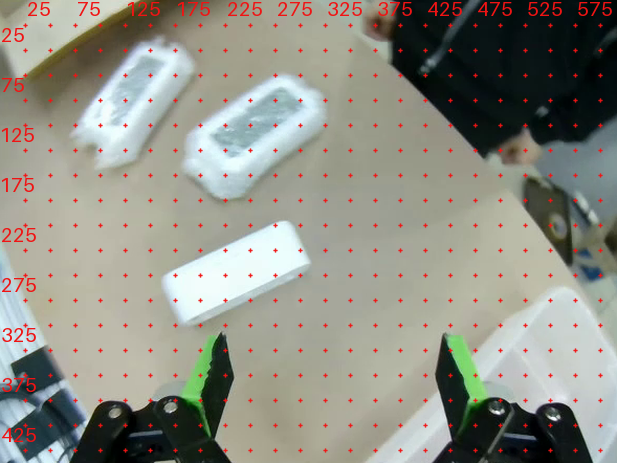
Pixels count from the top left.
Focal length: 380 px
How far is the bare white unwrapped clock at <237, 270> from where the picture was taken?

13.3 inches.

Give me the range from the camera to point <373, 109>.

19.0 inches.

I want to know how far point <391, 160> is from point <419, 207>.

2.7 inches.

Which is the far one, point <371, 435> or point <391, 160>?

Point <391, 160>.

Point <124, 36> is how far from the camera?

18.8 inches.

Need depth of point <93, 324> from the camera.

14.5 inches.

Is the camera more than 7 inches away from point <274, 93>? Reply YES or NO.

YES.

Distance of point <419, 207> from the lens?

17.8 inches.

